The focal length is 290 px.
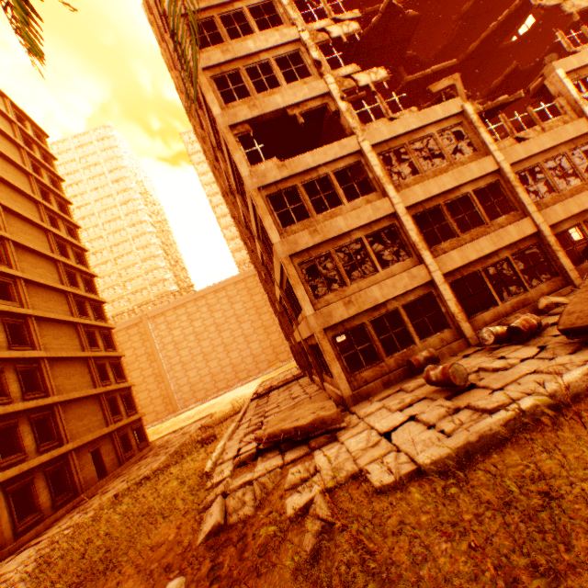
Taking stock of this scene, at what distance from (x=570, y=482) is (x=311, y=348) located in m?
11.8

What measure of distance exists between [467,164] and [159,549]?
16.4 metres

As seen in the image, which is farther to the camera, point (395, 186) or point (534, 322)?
point (395, 186)

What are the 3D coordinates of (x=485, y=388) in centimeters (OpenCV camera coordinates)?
(431, 212, 661)

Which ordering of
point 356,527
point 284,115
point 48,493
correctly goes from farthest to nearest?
point 48,493
point 284,115
point 356,527

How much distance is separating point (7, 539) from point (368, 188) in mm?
24494

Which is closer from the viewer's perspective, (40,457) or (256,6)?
(256,6)

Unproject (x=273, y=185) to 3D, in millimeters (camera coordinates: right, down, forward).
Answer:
(-821, -4325, 11680)

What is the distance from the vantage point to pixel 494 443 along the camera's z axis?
15.9 ft

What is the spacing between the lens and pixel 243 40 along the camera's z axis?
13.0 meters

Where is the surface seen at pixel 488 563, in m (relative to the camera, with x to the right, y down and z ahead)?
(1.71, 2.37, 2.59)

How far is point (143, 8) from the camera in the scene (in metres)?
31.2

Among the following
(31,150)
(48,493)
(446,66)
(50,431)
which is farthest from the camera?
(31,150)

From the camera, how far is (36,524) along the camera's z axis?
48.7 feet

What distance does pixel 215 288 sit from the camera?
55875 millimetres

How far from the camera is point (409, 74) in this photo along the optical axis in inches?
912

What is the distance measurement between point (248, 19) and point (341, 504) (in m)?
18.2

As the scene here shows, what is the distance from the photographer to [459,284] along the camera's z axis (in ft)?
63.2

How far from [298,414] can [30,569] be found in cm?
1018

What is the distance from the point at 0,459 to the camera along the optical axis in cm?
1438

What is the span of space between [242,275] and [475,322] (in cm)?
4888

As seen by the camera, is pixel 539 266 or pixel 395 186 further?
pixel 539 266

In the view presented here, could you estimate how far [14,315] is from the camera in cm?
1892
